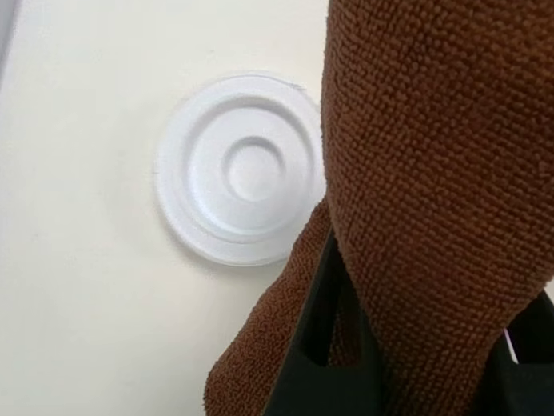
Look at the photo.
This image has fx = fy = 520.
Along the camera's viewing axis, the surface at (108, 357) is 35.4cm out.
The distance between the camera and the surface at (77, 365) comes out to 36.1cm.
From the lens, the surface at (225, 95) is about 30.0cm away.
